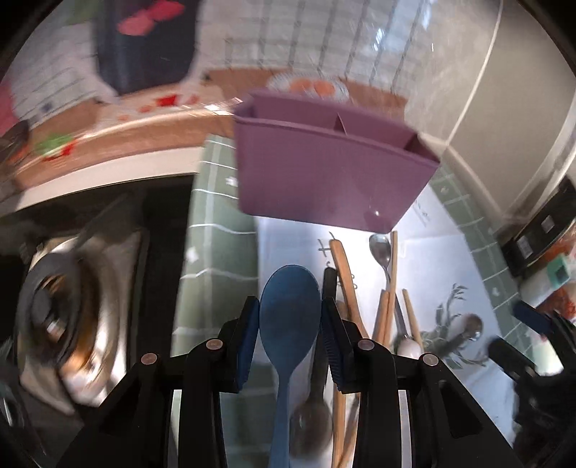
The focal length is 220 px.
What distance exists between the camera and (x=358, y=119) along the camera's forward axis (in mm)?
199

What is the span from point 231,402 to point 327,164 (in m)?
0.193

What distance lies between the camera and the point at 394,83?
0.809 feet

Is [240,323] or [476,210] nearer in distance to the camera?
[240,323]

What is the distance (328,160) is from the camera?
166 mm

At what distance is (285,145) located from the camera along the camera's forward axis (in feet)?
0.517

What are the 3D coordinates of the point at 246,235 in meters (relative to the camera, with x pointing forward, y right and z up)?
(0.207, -0.040, 0.007)

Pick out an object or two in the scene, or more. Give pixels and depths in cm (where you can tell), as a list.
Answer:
- dark spoon (311, 424): 12.0 cm
- purple utensil holder (324, 169): 17.4 cm
- wooden utensil (343, 273): 19.8 cm
- blue plastic spoon (289, 306): 13.9 cm
- stove burner (57, 310)
- metal spoon (380, 252): 22.2 cm

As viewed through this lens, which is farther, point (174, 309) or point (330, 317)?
point (174, 309)

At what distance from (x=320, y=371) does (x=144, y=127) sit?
0.366m

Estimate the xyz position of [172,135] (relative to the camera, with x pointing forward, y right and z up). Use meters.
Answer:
(0.263, -0.169, 0.158)

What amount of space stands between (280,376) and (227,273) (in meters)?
0.092

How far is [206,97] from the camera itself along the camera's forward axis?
24.0 centimetres

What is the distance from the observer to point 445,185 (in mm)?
313

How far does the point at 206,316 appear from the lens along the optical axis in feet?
0.479

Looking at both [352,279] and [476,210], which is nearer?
[352,279]

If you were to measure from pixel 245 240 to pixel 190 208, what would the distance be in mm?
73

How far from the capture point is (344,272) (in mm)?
199
